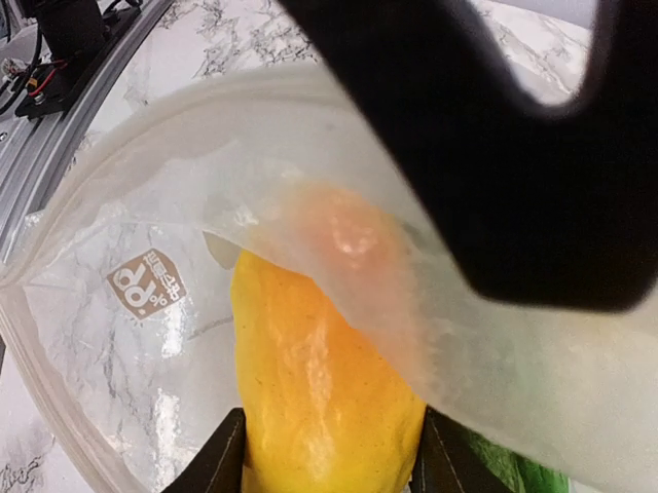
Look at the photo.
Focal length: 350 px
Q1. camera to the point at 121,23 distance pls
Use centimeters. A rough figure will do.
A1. 29 cm

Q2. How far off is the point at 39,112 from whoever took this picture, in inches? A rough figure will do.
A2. 9 in

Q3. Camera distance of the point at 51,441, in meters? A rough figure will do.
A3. 0.11 m

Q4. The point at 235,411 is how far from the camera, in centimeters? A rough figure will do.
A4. 9 cm

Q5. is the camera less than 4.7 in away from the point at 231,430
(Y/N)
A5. Y

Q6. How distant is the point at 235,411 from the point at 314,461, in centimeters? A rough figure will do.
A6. 3 cm

